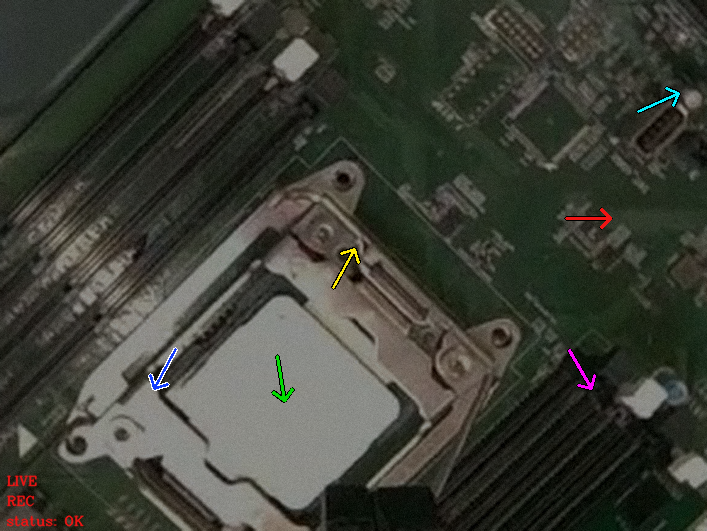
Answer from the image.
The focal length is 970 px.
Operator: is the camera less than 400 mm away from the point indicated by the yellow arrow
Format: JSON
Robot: {"estimate": true}
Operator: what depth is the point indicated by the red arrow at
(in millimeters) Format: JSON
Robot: {"estimate_mm": 247}
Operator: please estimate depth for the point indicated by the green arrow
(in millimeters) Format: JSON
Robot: {"estimate_mm": 242}
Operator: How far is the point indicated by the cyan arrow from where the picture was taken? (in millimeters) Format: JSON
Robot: {"estimate_mm": 232}
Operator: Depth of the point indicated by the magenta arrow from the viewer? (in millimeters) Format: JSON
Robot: {"estimate_mm": 242}
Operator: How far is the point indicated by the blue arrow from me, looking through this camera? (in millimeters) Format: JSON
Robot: {"estimate_mm": 240}
